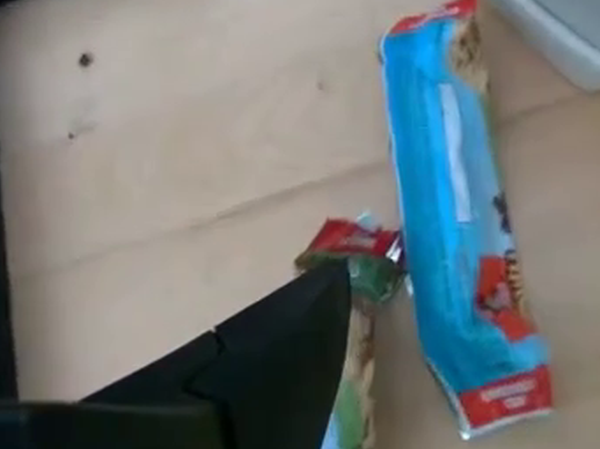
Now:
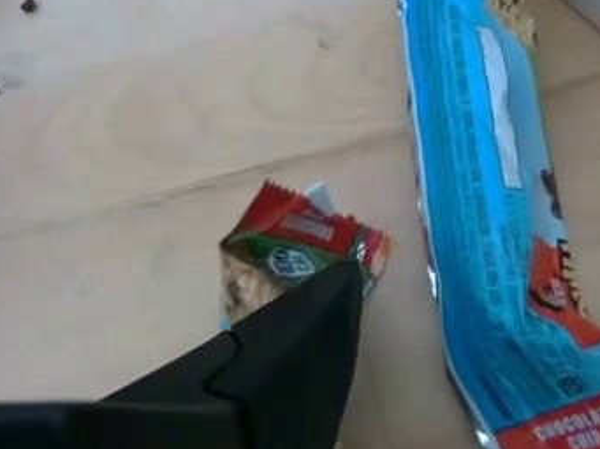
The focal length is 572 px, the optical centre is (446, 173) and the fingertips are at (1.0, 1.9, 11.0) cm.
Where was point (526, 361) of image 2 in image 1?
[472, 351]
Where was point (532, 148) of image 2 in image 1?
[483, 183]
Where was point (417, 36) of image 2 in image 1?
[393, 90]
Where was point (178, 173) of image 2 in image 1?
[218, 200]
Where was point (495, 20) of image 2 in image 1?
[454, 76]
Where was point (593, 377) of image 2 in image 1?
[518, 362]
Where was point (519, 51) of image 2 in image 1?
[474, 102]
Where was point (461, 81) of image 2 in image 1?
[426, 133]
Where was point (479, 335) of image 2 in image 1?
[440, 333]
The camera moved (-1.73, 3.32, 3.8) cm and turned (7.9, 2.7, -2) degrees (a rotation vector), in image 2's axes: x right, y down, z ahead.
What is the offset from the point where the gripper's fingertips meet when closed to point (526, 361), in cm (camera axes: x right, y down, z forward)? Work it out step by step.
Match in image 1: (472, 351)
Lens distortion: small
Corrected for the turn = (472, 351) rotated by (-7.9, -2.7, 2) degrees = (438, 442)
Disparity in x = 438 - 526 = -88 px
Pixels from centre = 438 - 446 = -8 px
Depth = (focal length * move right - pixels from centre * move ahead) / disparity = (572 * (-1.73) - (-8) * 3.8) / (-88) = (-989.56 - (-30.4)) / (-88) = -959.16 / (-88) = 10.9 cm
Right of the camera = (x - centre x) * depth / focal length = (526 - 446) * 10.9 / 572 = 1.5 cm
Down from the camera = (y - centre y) * depth / focal length = (361 - 173) * 10.9 / 572 = 3.6 cm
From the fingertips = (right, down, depth) - fingertips = (1.5, 3.6, 10.9) - (1.0, 1.9, 11.0) = (0.5, 1.7, -0.1) cm
Between the fingers? maybe
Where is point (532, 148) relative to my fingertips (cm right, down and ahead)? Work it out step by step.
Match in image 1: (483, 183)
Lens distortion: small
Corrected for the turn = (483, 183) rotated by (-7.9, -2.7, 2) degrees = (454, 263)
Disparity in y = 263 - 148 = 115 px
Pixels from centre = 263 - 173 = 90 px
Depth = (focal length * move down - pixels from centre * move ahead) / disparity = (572 * 3.32 - 90 * 3.8) / 115 = (1899.04 - 342) / 115 = 1557.04 / 115 = 13.5 cm
Right of the camera = (x - centre x) * depth / focal length = (532 - 446) * 13.5 / 572 = 2.0 cm
Down from the camera = (y - centre y) * depth / focal length = (148 - 173) * 13.5 / 572 = -0.6 cm
From the fingertips = (right, down, depth) - fingertips = (2.0, -0.6, 13.5) - (1.0, 1.9, 11.0) = (1.0, -2.5, 2.5) cm
Between the fingers? no
